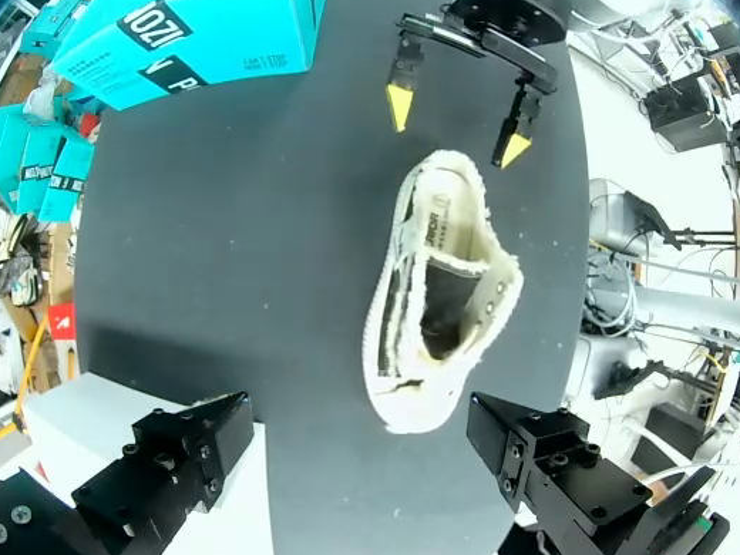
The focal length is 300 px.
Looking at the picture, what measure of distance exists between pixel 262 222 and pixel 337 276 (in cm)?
9.4

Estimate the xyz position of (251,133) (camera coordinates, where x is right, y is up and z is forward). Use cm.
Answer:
(-12.6, 15.8, 28.0)

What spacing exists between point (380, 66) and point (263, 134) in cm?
15.5

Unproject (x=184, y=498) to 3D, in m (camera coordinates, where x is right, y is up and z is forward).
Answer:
(-0.045, -0.053, 0.048)

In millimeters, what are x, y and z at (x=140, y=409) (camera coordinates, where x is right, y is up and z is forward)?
(-290, -162, 270)

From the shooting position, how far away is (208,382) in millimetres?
287

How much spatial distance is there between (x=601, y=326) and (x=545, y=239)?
859mm

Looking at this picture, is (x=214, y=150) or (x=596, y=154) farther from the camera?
(x=596, y=154)

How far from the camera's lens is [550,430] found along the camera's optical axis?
0.060 metres

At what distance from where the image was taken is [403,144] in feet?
0.954

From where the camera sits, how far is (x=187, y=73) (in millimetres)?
233

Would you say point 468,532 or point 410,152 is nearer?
point 410,152

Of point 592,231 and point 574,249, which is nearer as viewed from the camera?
point 574,249

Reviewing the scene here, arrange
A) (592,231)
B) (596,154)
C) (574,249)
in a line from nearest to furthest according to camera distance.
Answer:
1. (574,249)
2. (592,231)
3. (596,154)

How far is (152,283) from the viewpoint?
0.914 ft

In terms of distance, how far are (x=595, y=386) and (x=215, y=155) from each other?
47.40 inches

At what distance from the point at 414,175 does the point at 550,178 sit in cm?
18.3

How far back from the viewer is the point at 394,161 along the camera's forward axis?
291 mm

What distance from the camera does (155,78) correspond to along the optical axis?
0.730 ft

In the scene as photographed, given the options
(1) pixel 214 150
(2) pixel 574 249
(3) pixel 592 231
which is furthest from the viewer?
(3) pixel 592 231

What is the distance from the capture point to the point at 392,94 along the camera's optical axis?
0.194m

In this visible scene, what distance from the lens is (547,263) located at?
306 mm

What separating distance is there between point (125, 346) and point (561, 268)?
54.3 centimetres
